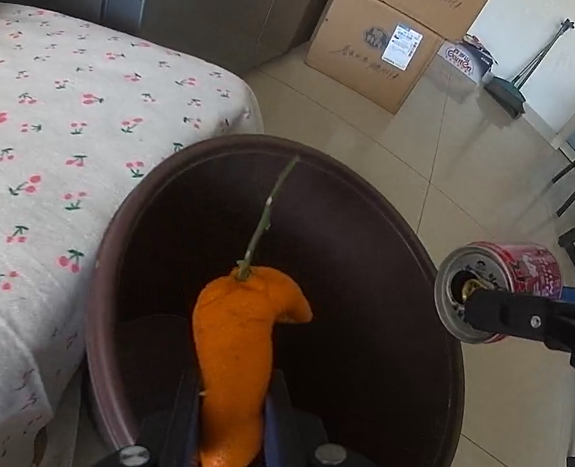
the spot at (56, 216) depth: 15.8 cm
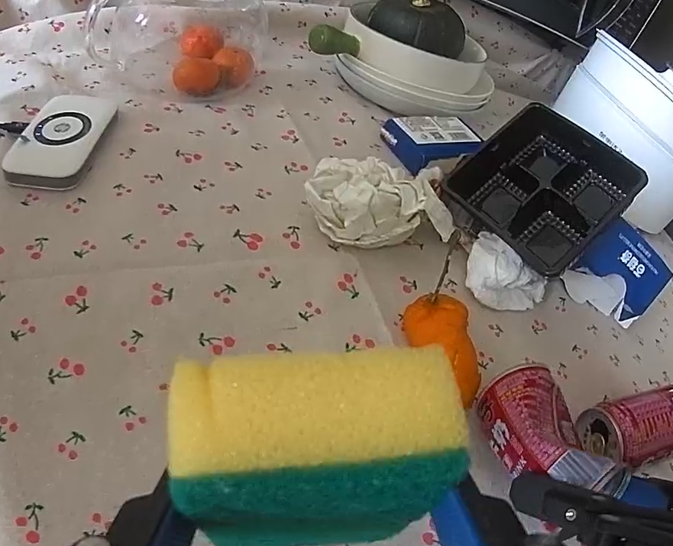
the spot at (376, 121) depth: 42.6 cm
